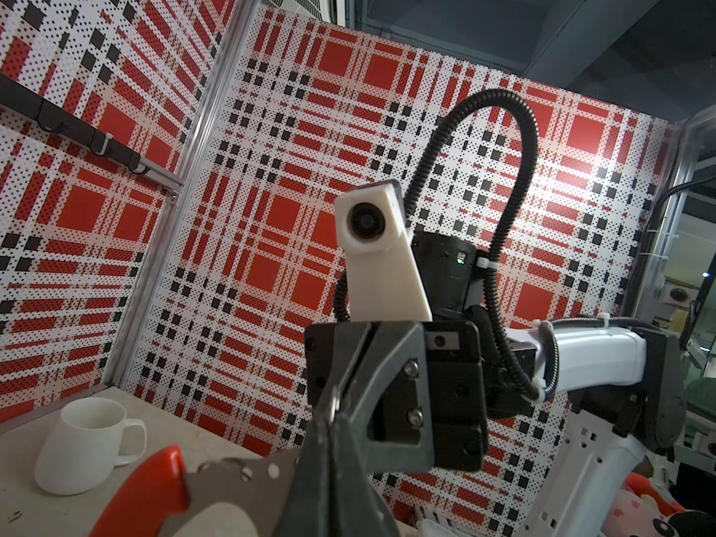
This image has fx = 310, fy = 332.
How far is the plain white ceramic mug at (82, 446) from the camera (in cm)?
44.3
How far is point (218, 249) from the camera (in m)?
0.74
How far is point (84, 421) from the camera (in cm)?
45.8
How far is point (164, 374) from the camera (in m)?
0.74
